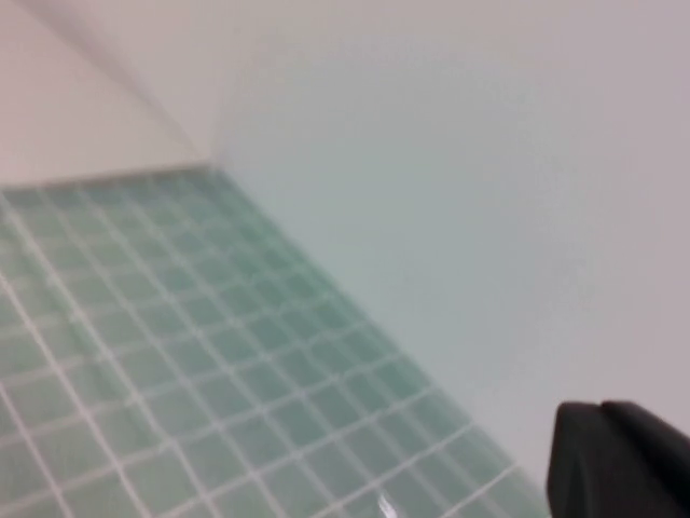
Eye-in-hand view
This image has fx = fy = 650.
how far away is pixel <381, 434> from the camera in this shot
It's roughly 52.7 cm from the lens.
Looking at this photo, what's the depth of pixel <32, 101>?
It's roughly 77.9 cm from the lens.
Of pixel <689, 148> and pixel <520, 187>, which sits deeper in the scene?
The farther one is pixel <520, 187>.
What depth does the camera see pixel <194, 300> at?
58.2 cm.
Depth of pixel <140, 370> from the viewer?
The camera is 49.6 cm from pixel <140, 370>.
